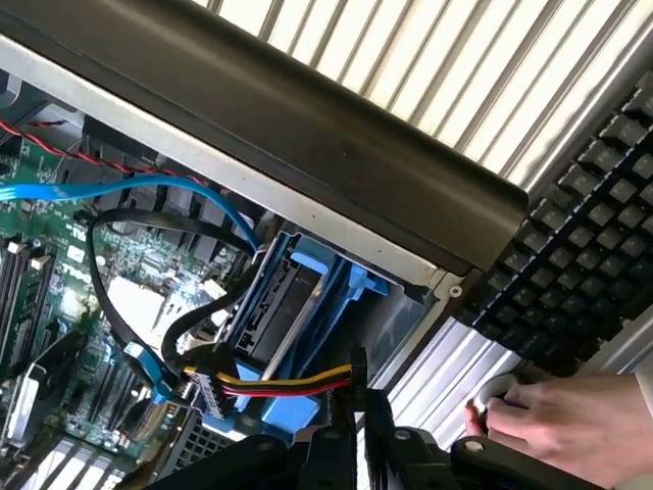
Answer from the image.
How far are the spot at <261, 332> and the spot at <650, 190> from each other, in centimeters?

27.0 cm

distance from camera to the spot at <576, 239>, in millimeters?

278 mm

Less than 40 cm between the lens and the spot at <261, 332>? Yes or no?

Yes

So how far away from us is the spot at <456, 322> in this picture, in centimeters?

35.3 cm

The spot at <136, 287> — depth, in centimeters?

33.8 cm

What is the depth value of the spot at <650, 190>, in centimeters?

26.5 cm

